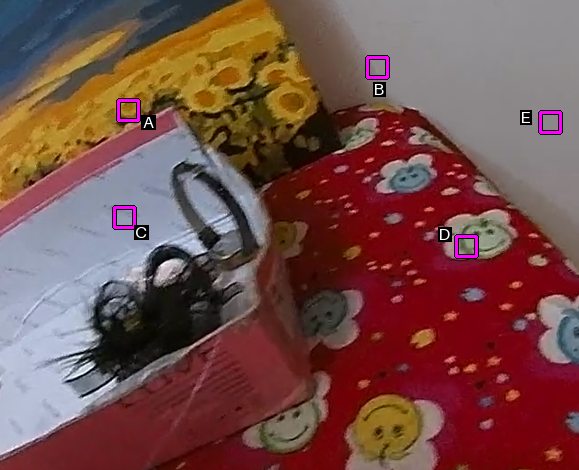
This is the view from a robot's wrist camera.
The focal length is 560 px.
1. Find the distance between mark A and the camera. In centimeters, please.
The distance between the camera and mark A comes out to 34.0 cm.
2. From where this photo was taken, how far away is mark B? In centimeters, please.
The z-distance from the camera to mark B is 40.8 cm.
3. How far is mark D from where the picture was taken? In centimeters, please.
The distance from the camera to mark D is 24.9 cm.
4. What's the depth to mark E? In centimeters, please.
The depth at mark E is 44.3 cm.
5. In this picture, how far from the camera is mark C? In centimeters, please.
The distance between the camera and mark C comes out to 32.9 cm.
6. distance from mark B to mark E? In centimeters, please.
The estimated distance from mark E to mark B is 16.4 cm.
